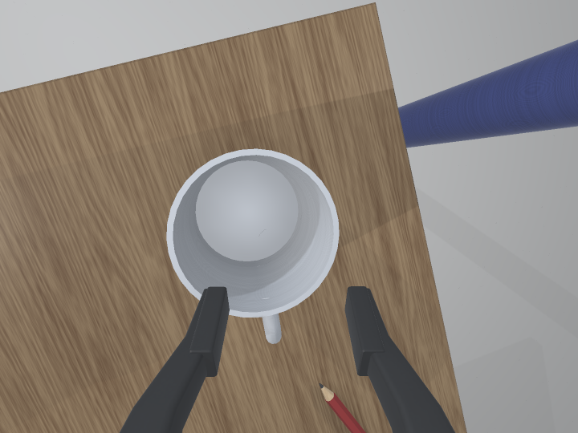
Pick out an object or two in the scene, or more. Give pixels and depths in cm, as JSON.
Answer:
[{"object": "pencil", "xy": [341, 410], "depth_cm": 29.7}, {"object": "mug", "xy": [254, 233], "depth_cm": 26.7}]

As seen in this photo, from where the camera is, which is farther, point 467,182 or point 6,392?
point 467,182

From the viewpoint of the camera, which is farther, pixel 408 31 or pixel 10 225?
pixel 408 31

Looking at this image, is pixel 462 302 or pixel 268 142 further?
pixel 462 302

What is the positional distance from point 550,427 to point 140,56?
2.432m

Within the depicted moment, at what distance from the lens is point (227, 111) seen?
0.254 meters

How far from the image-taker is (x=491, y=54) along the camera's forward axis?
4.191 feet

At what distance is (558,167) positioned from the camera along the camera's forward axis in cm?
140.1

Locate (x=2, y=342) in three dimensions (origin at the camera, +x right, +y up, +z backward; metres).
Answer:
(-0.220, -0.097, -0.250)

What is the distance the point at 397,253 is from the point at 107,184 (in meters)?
0.248

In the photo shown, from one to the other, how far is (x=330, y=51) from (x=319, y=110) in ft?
0.152

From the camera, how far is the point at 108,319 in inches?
10.27

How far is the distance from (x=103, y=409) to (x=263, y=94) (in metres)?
0.290

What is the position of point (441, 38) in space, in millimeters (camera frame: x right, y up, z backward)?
(581, 676, -1235)

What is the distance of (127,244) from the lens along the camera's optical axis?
0.255 metres

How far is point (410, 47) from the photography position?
1220 mm

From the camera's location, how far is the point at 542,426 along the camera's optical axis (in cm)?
159.4

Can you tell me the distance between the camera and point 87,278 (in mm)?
254
